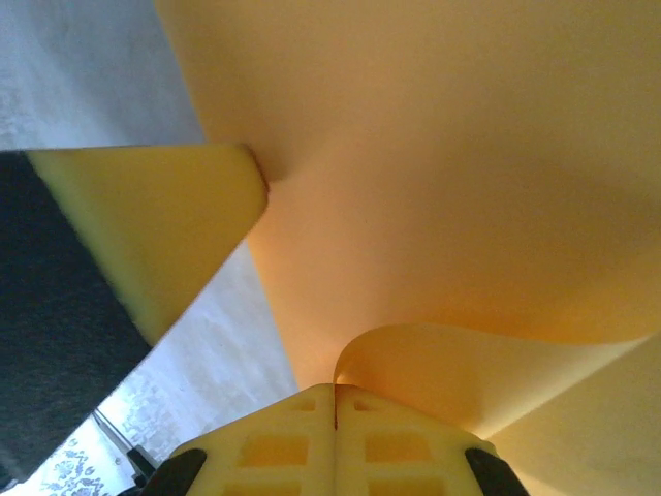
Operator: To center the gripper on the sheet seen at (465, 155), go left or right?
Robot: The sheet seen at (465, 155) is positioned to the gripper's right.
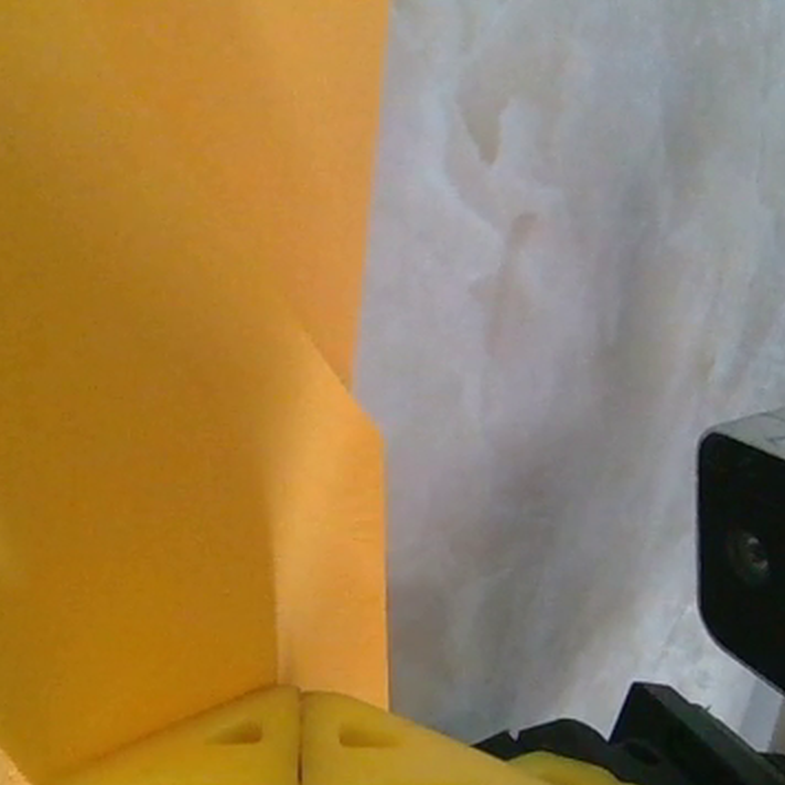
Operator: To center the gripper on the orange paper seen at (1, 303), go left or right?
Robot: The orange paper seen at (1, 303) is positioned to the gripper's left.
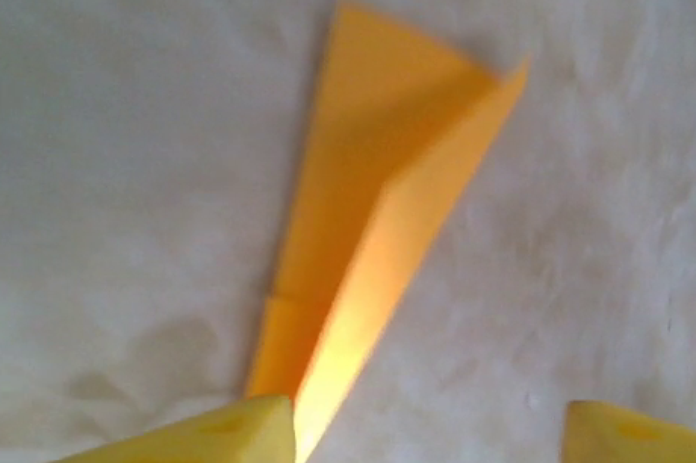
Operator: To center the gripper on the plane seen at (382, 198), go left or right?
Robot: The plane seen at (382, 198) is positioned to the gripper's left.
